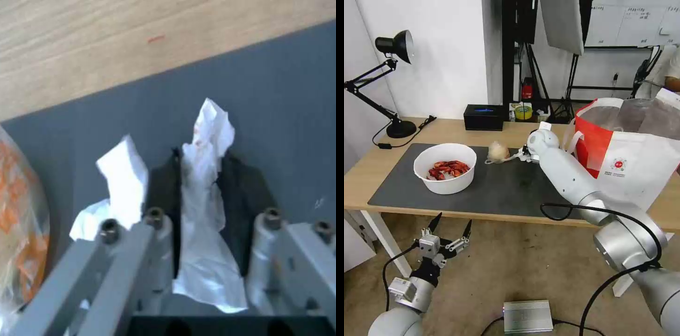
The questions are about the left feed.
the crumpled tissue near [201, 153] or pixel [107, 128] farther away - Pixel [107, 128]
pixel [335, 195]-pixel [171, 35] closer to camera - Pixel [335, 195]
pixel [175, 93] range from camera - 163 millimetres
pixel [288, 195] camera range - 129 millimetres
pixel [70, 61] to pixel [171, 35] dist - 95 millimetres
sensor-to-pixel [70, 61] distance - 209 millimetres
